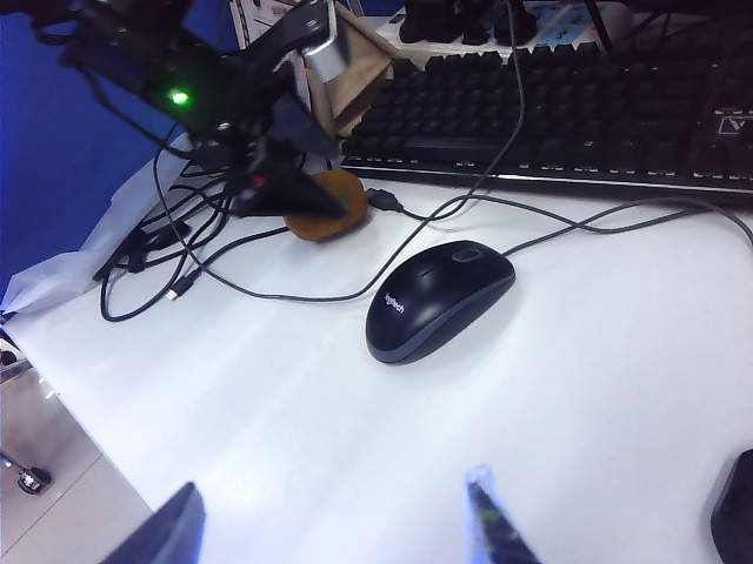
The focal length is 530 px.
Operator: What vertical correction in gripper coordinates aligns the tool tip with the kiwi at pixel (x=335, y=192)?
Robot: 3.4 inches down
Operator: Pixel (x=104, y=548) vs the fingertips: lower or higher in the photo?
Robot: Lower
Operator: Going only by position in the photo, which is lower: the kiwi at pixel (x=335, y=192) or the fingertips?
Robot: The fingertips
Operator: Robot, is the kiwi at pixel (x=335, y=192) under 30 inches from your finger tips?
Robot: Yes
